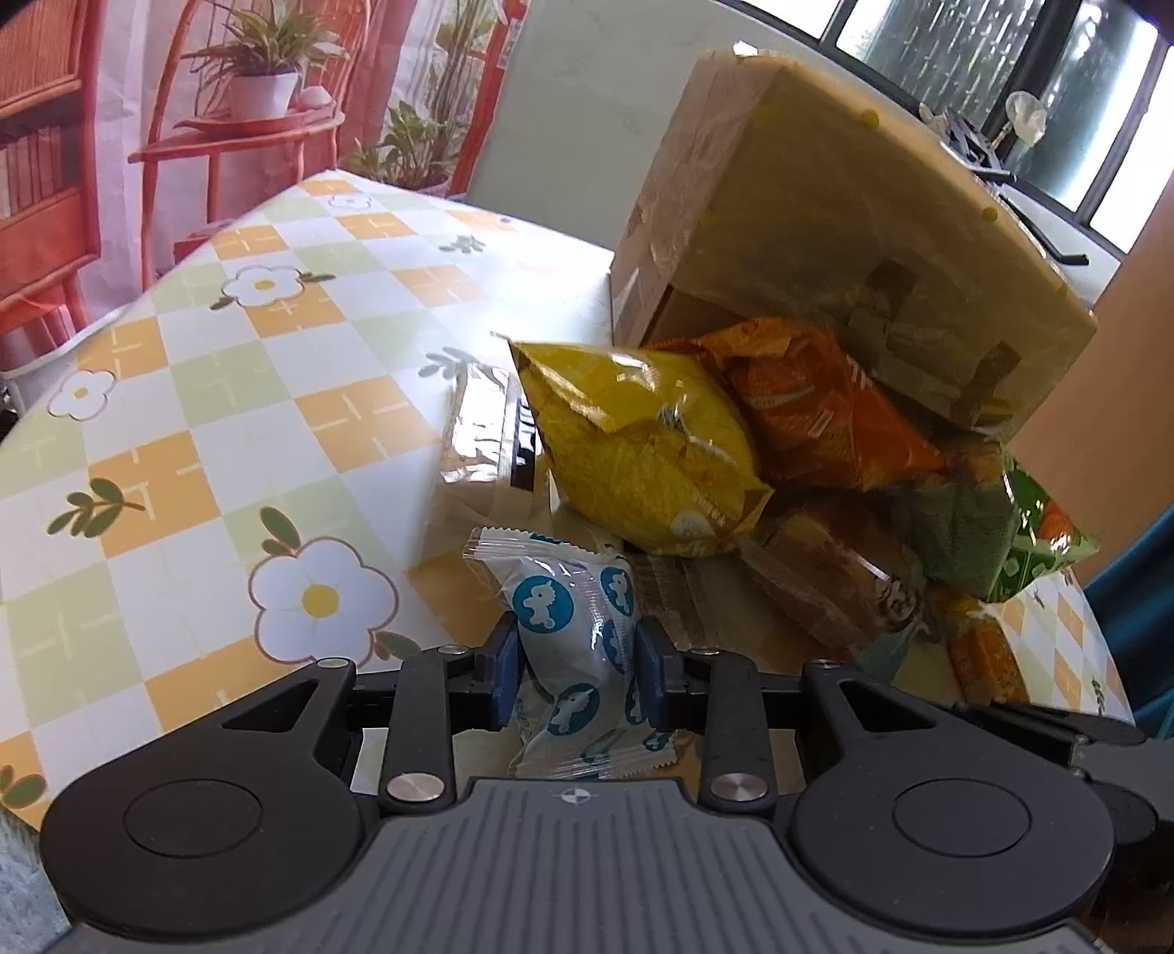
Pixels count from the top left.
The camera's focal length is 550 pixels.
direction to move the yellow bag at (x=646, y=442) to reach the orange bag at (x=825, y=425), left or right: right
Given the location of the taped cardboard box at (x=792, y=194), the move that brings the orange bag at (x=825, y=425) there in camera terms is 0.3 centimeters to the left, 10.1 centimeters up and 0.3 centimeters forward.
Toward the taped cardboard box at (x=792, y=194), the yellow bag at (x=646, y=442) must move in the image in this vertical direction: up.
